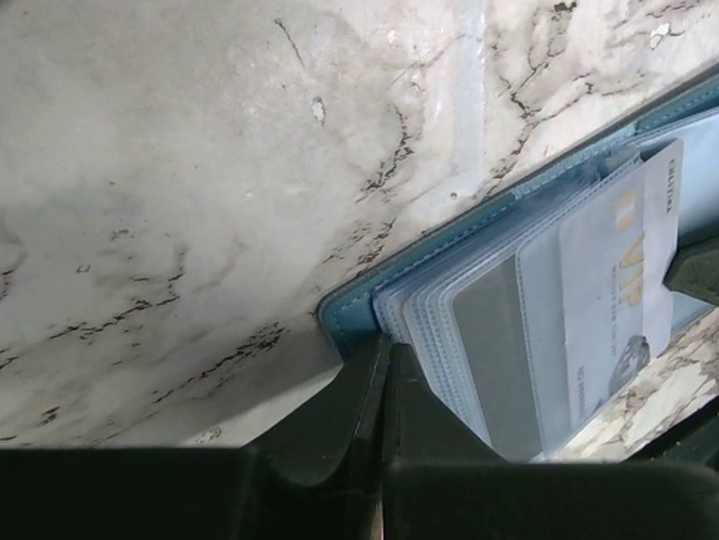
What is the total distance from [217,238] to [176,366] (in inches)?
1.21

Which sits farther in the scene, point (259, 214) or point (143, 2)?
point (259, 214)

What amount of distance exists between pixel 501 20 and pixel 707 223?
0.371ft

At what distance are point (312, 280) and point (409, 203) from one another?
2.9cm

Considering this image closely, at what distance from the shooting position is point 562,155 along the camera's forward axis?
15.3 centimetres

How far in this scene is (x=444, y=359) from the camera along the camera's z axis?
0.486 feet

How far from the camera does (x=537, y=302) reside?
15.5 cm

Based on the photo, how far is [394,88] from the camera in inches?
4.72

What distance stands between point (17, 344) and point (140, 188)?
0.119ft

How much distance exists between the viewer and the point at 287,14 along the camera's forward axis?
10.3 centimetres

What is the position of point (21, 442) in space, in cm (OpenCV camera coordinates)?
(-6.6, 3.4, 11.9)

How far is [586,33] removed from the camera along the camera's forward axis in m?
0.137

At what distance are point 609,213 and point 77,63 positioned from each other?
12.9 cm

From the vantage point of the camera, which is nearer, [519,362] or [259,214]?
[259,214]

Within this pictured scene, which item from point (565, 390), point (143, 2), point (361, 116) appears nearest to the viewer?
point (143, 2)

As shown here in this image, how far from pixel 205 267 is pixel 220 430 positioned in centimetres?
4.6

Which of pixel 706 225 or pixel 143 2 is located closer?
pixel 143 2

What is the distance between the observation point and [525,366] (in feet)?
0.541

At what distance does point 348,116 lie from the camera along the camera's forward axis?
4.65 inches

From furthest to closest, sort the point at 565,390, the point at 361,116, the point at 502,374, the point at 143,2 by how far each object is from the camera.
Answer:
1. the point at 565,390
2. the point at 502,374
3. the point at 361,116
4. the point at 143,2

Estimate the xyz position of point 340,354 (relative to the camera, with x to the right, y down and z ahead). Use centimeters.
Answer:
(-0.4, 2.1, 14.4)

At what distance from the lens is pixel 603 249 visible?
16.1cm

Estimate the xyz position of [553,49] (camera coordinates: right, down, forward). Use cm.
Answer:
(4.6, -5.2, 13.4)
